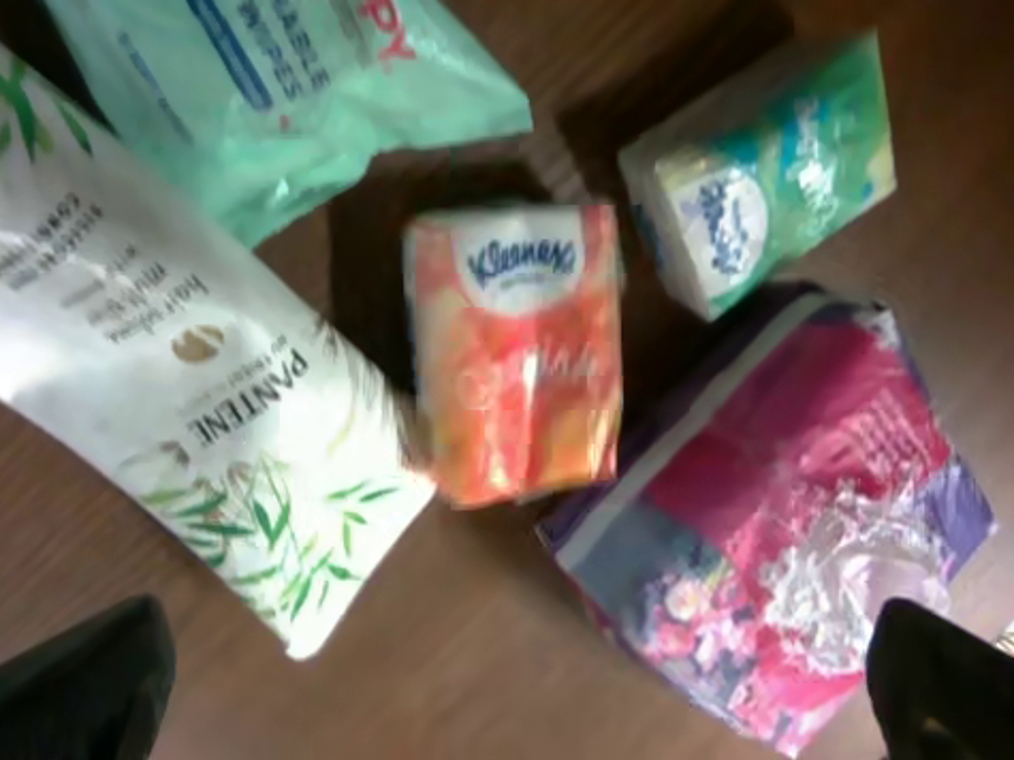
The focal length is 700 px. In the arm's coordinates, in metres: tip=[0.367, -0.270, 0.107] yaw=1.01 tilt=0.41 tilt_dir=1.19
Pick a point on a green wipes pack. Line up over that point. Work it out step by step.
Green wipes pack: at (282, 86)
Where the gripper would land: (372, 407)
Gap right in the picture ~ -0.015 m
Gap up in the picture ~ 0.072 m
Picture right, in the arm's axes = (cos(yaw), sin(yaw)) = (cos(1.01), sin(1.01)) = (0.532, 0.847)
Picture up, in the arm's axes = (-sin(yaw), cos(yaw)) = (-0.847, 0.532)
Move = gap right * picture right + gap up * picture up = -0.015 * (0.532, 0.847) + 0.072 * (-0.847, 0.532) = (-0.069, 0.026) m
Target = tip + move = (0.367, -0.270) + (-0.069, 0.026) = (0.298, -0.244) m
Distance to move = sqrt((-0.069)**2 + 0.026**2) = 0.074 m
Lined up before moving (within 0.02 m)? 0.074 >= 0.02, so no
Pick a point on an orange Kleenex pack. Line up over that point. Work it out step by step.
Orange Kleenex pack: at (517, 351)
Where the gripper would land: (372, 407)
Gap right in the picture ~ 0.037 m
Gap up in the picture ~ 0.011 m
Picture right, in the arm's axes = (cos(yaw), sin(yaw)) = (cos(1.01), sin(1.01)) = (0.532, 0.847)
Picture up, in the arm's axes = (-sin(yaw), cos(yaw)) = (-0.847, 0.532)
Move = gap right * picture right + gap up * picture up = 0.037 * (0.532, 0.847) + 0.011 * (-0.847, 0.532) = (0.010, 0.037) m
Target = tip + move = (0.367, -0.270) + (0.010, 0.037) = (0.377, -0.233) m
Distance to move = sqrt(0.010**2 + 0.037**2) = 0.038 m
Lined up before moving (within 0.02 m)? 0.038 >= 0.02, so no
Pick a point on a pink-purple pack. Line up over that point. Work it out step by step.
Pink-purple pack: at (773, 524)
Where the gripper would land: (372, 407)
Gap right in the picture ~ 0.105 m
Gap up in the picture ~ -0.041 m
Picture right, in the arm's axes = (cos(yaw), sin(yaw)) = (cos(1.01), sin(1.01)) = (0.532, 0.847)
Picture up, in the arm's axes = (-sin(yaw), cos(yaw)) = (-0.847, 0.532)
Move = gap right * picture right + gap up * picture up = 0.105 * (0.532, 0.847) + (-0.041) * (-0.847, 0.532) = (0.091, 0.067) m
Target = tip + move = (0.367, -0.270) + (0.091, 0.067) = (0.458, -0.203) m
Distance to move = sqrt(0.091**2 + 0.067**2) = 0.113 m
Lined up before moving (within 0.02 m)? 0.113 >= 0.02, so no
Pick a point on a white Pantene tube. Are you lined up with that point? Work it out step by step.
White Pantene tube: at (116, 366)
Where the gripper would land: (372, 407)
Gap right in the picture ~ -0.053 m
Gap up in the picture ~ 0.019 m
Picture right, in the arm's axes = (cos(yaw), sin(yaw)) = (cos(1.01), sin(1.01)) = (0.532, 0.847)
Picture up, in the arm's axes = (-sin(yaw), cos(yaw)) = (-0.847, 0.532)
Move = gap right * picture right + gap up * picture up = -0.053 * (0.532, 0.847) + 0.019 * (-0.847, 0.532) = (-0.044, -0.035) m
Target = tip + move = (0.367, -0.270) + (-0.044, -0.035) = (0.323, -0.305) m
Distance to move = sqrt((-0.044)**2 + (-0.035)**2) = 0.056 m
Lined up (within 0.02 m)? 0.056 >= 0.02, so no
